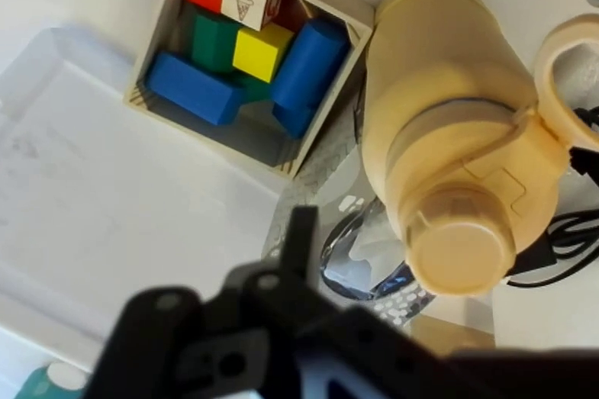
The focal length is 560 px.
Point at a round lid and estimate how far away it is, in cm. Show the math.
Pixel: (462, 252)
Edges: (455, 188), (465, 294)
Size in the image = sqrt((465 - 455)**2 + (294 - 188)**2) = 106 px
Real size ~ 4.1 cm
Distance = focal length * real size / size in the image = 560 * 4.1 / 106 = 21.7 cm
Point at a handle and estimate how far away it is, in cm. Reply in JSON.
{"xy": [597, 33], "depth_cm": 17.3}
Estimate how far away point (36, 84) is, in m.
0.43
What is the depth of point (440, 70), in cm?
25.1
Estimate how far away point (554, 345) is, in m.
0.53
